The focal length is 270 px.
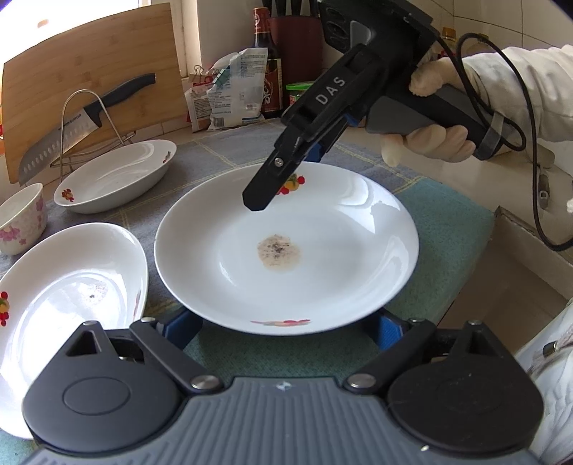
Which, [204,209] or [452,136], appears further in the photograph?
[204,209]

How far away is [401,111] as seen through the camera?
17.0 centimetres

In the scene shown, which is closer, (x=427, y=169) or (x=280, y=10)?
(x=427, y=169)

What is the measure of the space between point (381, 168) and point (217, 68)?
0.39 m

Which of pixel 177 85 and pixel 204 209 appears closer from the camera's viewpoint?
pixel 204 209

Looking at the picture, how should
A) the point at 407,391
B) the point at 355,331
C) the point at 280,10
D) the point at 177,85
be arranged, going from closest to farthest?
1. the point at 407,391
2. the point at 355,331
3. the point at 177,85
4. the point at 280,10

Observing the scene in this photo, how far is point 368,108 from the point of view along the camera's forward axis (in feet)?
0.56

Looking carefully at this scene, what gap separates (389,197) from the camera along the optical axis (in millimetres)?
199

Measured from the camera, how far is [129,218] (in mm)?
254

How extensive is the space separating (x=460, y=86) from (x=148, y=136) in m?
0.54

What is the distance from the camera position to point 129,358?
8.4 cm

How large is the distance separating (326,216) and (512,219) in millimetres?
247

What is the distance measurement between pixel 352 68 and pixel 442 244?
0.17 m

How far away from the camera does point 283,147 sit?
0.15 meters

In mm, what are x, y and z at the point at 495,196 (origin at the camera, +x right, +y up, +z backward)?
(299, 62, -294)

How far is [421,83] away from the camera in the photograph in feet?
0.47

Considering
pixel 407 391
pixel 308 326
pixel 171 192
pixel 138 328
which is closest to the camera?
pixel 407 391

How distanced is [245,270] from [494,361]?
0.16m

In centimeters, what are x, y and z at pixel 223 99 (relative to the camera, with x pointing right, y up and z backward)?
(-11.4, 25.7, -43.8)

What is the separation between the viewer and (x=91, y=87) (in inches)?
11.84

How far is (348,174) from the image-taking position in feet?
0.77

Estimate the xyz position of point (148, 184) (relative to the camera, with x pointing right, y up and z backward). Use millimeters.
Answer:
(-153, 61, -267)

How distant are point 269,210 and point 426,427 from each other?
213 mm
